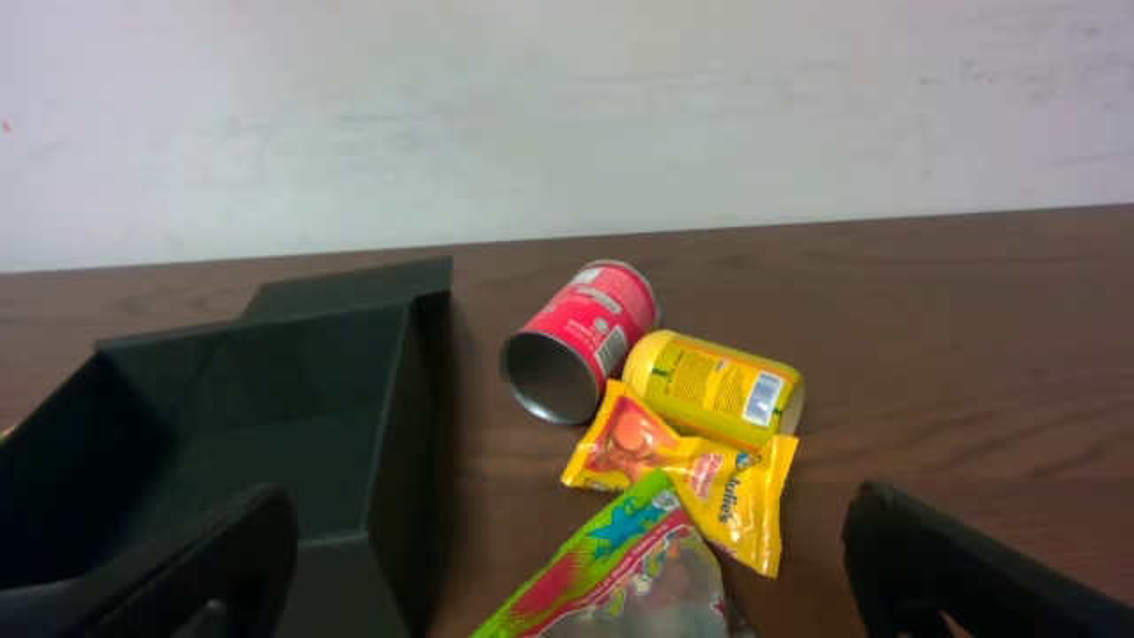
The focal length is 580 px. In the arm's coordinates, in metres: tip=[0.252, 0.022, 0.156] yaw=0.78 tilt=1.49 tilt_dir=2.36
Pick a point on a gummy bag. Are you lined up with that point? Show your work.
Gummy bag: pixel (631, 576)
Going straight down, the gripper lands: below the picture
Offset right in the picture ≈ 0.011 m
Offset up in the picture ≈ 0.085 m
Picture right, in the arm's axes = (cos(yaw), sin(yaw)) = (cos(0.78), sin(0.78)) = (0.711, 0.703)
Picture up, in the arm's axes = (-sin(yaw), cos(yaw)) = (-0.703, 0.711)
Move = offset right × picture right + offset up × picture up = 0.011 × (0.711, 0.703) + 0.085 × (-0.703, 0.711) = (-0.052, 0.068) m
Goal = tip + move = (0.252, 0.022) + (-0.052, 0.068) = (0.200, 0.090) m
Length of the move = √((-0.052)² + 0.068²) = 0.086 m
Lined up (within 0.02 m)? 0.086 ≥ 0.02, so no
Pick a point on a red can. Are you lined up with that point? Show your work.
Red can: pixel (576, 337)
Going straight down, the gripper lands: below the picture
Offset right in the picture ≈ -0.005 m
Offset up in the picture ≈ 0.223 m
Picture right, in the arm's axes = (cos(yaw), sin(yaw)) = (cos(0.78), sin(0.78)) = (0.711, 0.703)
Picture up, in the arm's axes = (-sin(yaw), cos(yaw)) = (-0.703, 0.711)
Move = offset right × picture right + offset up × picture up = -0.005 × (0.711, 0.703) + 0.223 × (-0.703, 0.711) = (-0.160, 0.155) m
Goal = tip + move = (0.252, 0.022) + (-0.160, 0.155) = (0.092, 0.177) m
Length of the move = √((-0.160)² + 0.155²) = 0.223 m
Lined up (within 0.02 m)? 0.223 ≥ 0.02, so no
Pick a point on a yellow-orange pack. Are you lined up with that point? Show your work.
Yellow-orange pack: pixel (683, 470)
Going straight down, the gripper lands: below the picture
Offset right in the picture ≈ 0.042 m
Offset up in the picture ≈ 0.140 m
Picture right, in the arm's axes = (cos(yaw), sin(yaw)) = (cos(0.78), sin(0.78)) = (0.711, 0.703)
Picture up, in the arm's axes = (-sin(yaw), cos(yaw)) = (-0.703, 0.711)
Move = offset right × picture right + offset up × picture up = 0.042 × (0.711, 0.703) + 0.140 × (-0.703, 0.711) = (-0.069, 0.129) m
Goal = tip + move = (0.252, 0.022) + (-0.069, 0.129) = (0.183, 0.151) m
Length of the move = √((-0.069)² + 0.129²) = 0.146 m
Lined up (within 0.02 m)? 0.146 ≥ 0.02, so no
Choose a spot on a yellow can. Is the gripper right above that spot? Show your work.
Yellow can: pixel (720, 383)
Going straight down, the gripper lands: below the picture
Offset right in the picture ≈ 0.069 m
Offset up in the picture ≈ 0.181 m
Picture right, in the arm's axes = (cos(yaw), sin(yaw)) = (cos(0.78), sin(0.78)) = (0.711, 0.703)
Picture up, in the arm's axes = (-sin(yaw), cos(yaw)) = (-0.703, 0.711)
Move = offset right × picture right + offset up × picture up = 0.069 × (0.711, 0.703) + 0.181 × (-0.703, 0.711) = (-0.078, 0.177) m
Goal = tip + move = (0.252, 0.022) + (-0.078, 0.177) = (0.174, 0.199) m
Length of the move = √((-0.078)² + 0.177²) = 0.193 m
Lined up (within 0.02 m)? 0.193 ≥ 0.02, so no
